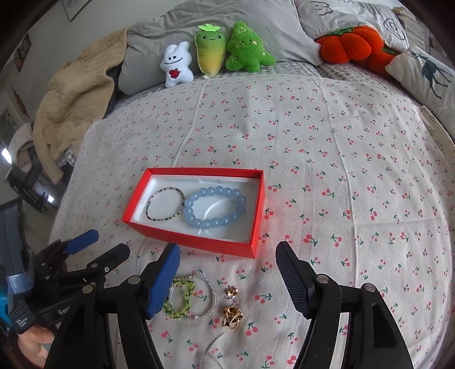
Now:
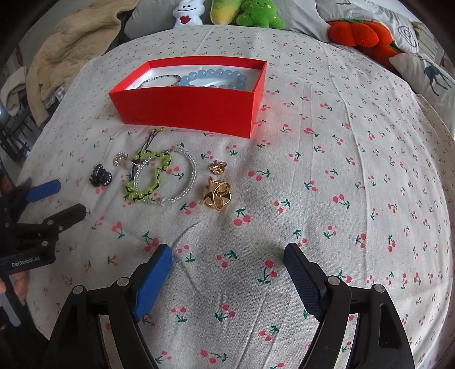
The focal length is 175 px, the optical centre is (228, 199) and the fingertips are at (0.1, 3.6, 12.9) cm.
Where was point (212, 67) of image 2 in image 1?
[211, 183]
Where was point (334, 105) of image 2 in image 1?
[337, 187]
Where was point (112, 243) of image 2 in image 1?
[164, 344]
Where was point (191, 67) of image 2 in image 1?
[191, 179]
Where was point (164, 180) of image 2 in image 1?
[193, 301]
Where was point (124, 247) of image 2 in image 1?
[174, 348]
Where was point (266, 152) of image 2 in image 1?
[268, 277]
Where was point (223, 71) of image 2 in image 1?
[222, 189]
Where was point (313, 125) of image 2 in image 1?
[313, 229]
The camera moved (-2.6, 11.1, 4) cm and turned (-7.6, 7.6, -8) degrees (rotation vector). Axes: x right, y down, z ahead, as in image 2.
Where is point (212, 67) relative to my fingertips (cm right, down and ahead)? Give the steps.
Match in image 1: (211, 183)
Lens distortion: too large to triangulate
Depth ~ 17.8 cm
Right of the camera ~ -2.1 cm
Down from the camera ~ -17.1 cm
Offset = (right, down, depth) - fingertips = (-2.1, -17.1, 17.8) - (0.1, 3.6, 12.9) = (-2.2, -20.7, 4.9) cm
Between the fingers? no
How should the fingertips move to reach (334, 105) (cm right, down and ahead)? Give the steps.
Match in image 1: (337, 187)
Lens distortion: too large to triangulate
Depth ~ 19.3 cm
Right of the camera ~ 15.5 cm
Down from the camera ~ -13.8 cm
Offset = (right, down, depth) - fingertips = (15.5, -13.8, 19.3) - (0.1, 3.6, 12.9) = (15.4, -17.4, 6.4) cm
Between the fingers? no
